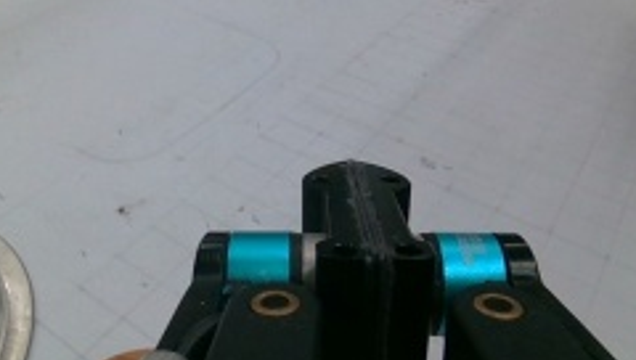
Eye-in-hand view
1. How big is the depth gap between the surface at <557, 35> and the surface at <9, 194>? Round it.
0.15 metres
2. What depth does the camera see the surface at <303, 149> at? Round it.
0.29 metres
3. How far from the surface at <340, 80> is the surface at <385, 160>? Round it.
0.08 metres
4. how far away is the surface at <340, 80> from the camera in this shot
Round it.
0.34 metres
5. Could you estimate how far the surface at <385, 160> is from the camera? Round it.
0.28 metres
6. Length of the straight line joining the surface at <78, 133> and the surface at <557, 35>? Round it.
0.32 metres
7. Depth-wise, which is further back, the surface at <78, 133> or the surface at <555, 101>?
the surface at <555, 101>
